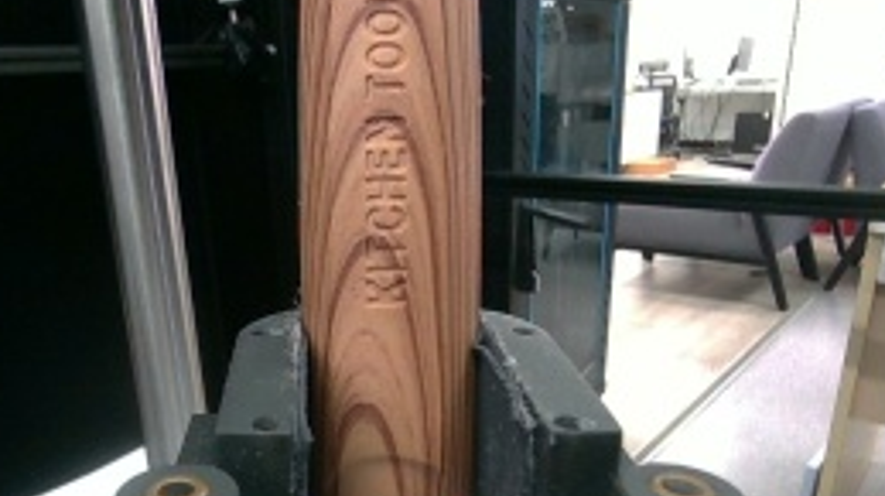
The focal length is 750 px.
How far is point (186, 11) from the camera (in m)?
1.228
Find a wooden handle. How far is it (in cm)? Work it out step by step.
Position in the image: (387, 5)
Opposite edges: (302, 271), (476, 271)
Apparent span = 476 - 302 = 174 px
True span: about 2.3 cm
Distance from the camera = focal length * true span / apparent span = 750 * 2.3 / 174 = 9.9 cm
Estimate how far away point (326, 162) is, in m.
0.097
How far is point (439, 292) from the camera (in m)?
0.097
